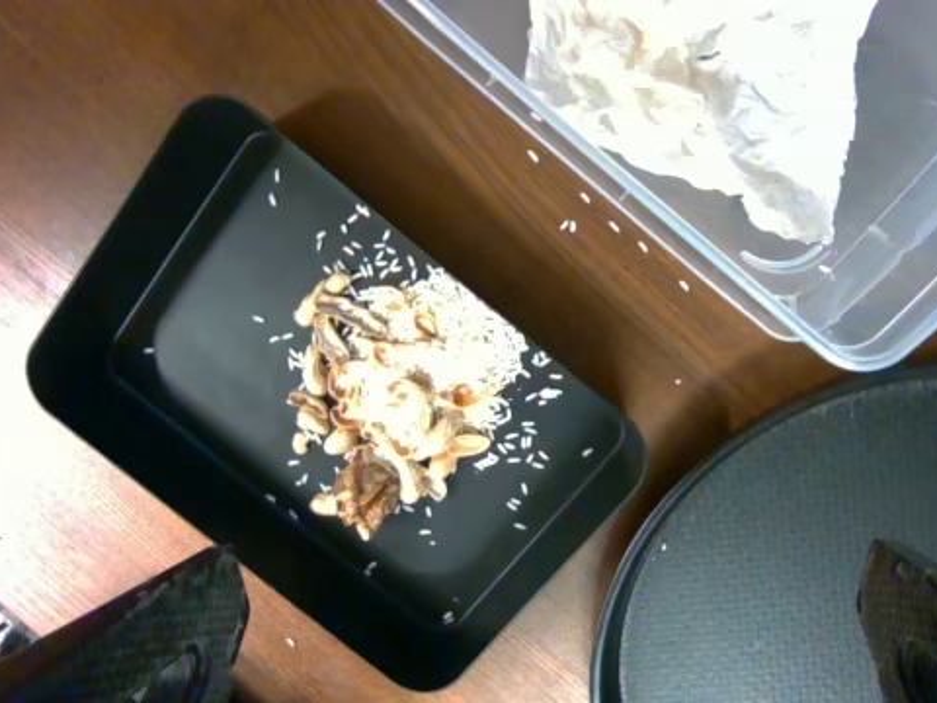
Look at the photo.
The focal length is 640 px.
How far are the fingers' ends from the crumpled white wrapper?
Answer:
236 mm.
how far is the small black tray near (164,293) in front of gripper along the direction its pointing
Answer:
249 mm.
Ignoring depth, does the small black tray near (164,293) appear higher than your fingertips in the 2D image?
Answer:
Yes.
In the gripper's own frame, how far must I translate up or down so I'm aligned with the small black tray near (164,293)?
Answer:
Down: 49 mm.
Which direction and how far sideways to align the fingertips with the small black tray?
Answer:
Left: 213 mm.
